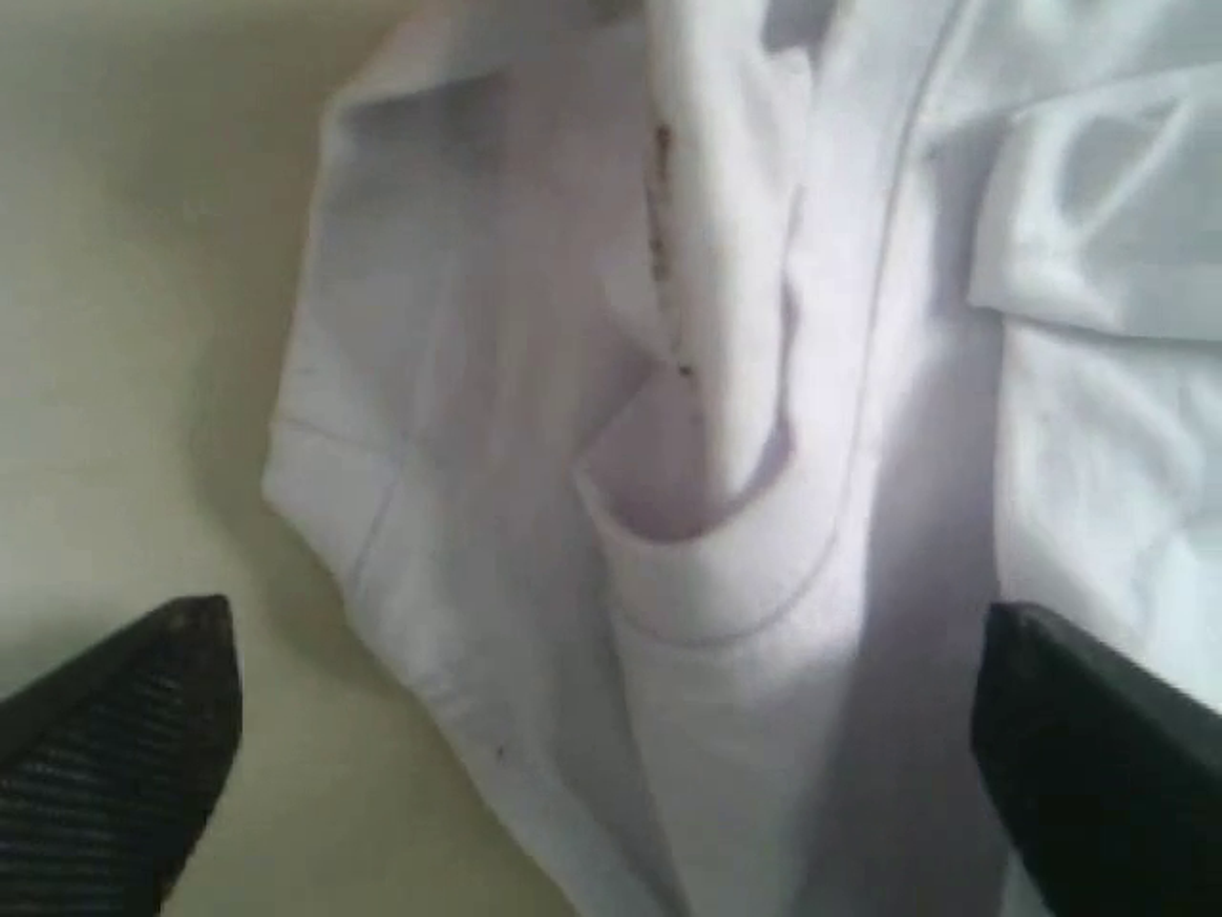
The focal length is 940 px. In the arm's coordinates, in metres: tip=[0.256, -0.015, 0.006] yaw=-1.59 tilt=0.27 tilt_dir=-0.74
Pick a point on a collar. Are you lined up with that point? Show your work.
Collar: at (716, 574)
Spot straight below the gripper: (620, 667)
Error right in the image ≈ 0.009 m
Error up in the image ≈ 0.016 m
Image right, in the arm's axes = (cos(yaw), sin(yaw)) = (cos(-1.59), sin(-1.59)) = (-0.019, -1.000)
Image up, in the arm's axes = (-sin(yaw), cos(yaw)) = (1.000, -0.019)
Move = error right * image right + error up * image up = 0.009 * (-0.019, -1.000) + 0.016 * (1.000, -0.019) = (0.016, -0.009) m
Goal = tip + move = (0.256, -0.015) + (0.016, -0.009) = (0.272, -0.024) m
Distance to move = sqrt(0.016^2 + (-0.009)^2) = 0.018 m
Lined up (within 0.02 m)? 0.018 < 0.02, so yes
